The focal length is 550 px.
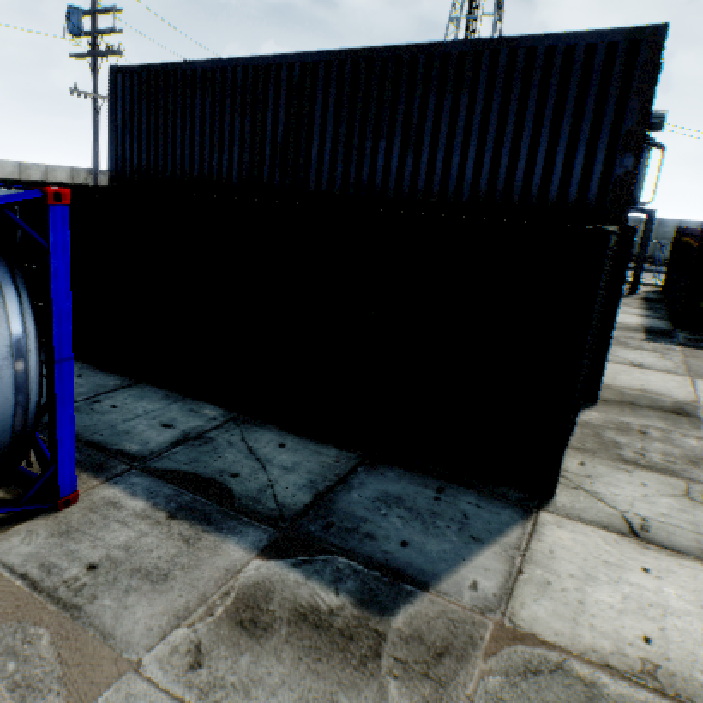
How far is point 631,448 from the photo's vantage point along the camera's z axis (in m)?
8.34

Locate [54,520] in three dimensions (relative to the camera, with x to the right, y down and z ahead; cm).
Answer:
(-281, 159, 489)

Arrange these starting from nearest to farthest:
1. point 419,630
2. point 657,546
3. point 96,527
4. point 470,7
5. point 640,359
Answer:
point 419,630
point 96,527
point 657,546
point 640,359
point 470,7

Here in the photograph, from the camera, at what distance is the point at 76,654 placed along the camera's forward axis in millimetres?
3569

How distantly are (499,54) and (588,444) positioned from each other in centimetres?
669

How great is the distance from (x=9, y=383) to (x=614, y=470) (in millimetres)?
7097

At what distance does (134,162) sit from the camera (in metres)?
13.7

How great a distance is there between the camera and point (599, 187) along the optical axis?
9574 mm

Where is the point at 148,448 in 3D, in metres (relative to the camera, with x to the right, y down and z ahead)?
(-2.51, 1.18, 6.48)

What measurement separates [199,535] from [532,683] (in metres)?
2.88

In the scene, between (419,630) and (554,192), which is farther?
(554,192)

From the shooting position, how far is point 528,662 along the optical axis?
4164mm

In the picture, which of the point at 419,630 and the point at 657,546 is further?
the point at 657,546

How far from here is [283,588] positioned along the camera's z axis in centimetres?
449

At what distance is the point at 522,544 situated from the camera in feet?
18.4

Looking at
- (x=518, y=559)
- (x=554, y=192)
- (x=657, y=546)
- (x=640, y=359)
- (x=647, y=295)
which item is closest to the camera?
(x=518, y=559)

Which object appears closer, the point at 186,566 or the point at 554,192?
the point at 186,566

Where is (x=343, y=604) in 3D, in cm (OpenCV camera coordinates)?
(-9, 201, 443)

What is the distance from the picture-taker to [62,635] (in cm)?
370

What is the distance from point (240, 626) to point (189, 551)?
0.99 meters

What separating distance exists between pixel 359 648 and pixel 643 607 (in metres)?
2.54

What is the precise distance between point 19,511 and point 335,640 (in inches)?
122

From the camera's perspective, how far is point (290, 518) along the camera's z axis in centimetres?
547
